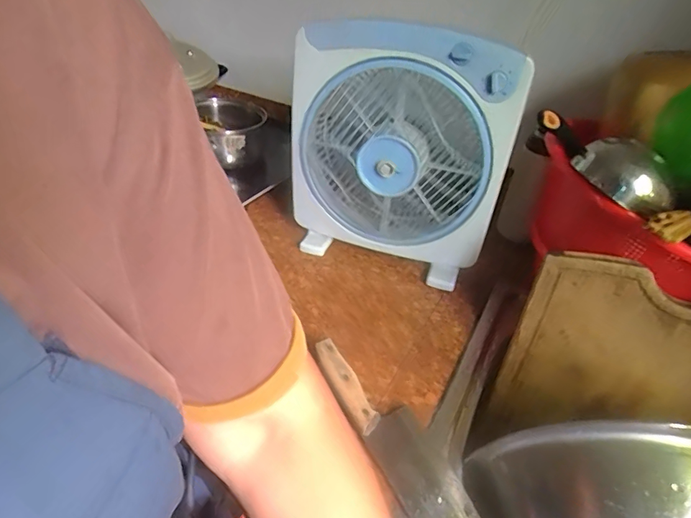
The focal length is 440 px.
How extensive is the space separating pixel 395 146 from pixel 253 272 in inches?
16.79

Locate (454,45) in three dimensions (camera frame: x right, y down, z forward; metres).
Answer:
(0.125, -0.246, 0.511)

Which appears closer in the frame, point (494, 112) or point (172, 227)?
point (172, 227)

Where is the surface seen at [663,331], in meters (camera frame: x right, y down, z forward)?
(0.344, 0.078, 0.481)

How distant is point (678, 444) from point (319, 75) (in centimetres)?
55.2

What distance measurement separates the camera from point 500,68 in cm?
51.4

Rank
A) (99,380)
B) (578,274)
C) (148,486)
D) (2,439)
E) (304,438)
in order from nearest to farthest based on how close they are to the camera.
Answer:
(2,439) → (99,380) → (148,486) → (304,438) → (578,274)

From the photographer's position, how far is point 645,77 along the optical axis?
541 millimetres

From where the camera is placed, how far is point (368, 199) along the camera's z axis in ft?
2.51

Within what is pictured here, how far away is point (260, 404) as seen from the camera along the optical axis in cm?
22.5

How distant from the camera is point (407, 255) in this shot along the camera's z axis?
0.72 metres

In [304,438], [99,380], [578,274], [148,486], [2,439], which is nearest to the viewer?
[2,439]

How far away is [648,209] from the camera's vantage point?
0.47 m

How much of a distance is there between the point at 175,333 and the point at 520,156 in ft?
2.21

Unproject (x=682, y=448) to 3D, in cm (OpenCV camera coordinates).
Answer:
(28.8, 16.2, 38.0)

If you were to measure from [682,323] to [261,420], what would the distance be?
1.523ft

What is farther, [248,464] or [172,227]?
[248,464]

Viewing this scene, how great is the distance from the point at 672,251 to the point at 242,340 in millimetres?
458

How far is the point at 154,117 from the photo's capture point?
0.17 meters

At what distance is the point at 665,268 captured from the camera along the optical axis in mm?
482

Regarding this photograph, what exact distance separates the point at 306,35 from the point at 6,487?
0.58 m

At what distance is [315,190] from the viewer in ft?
2.31

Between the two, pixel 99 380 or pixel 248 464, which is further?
pixel 248 464
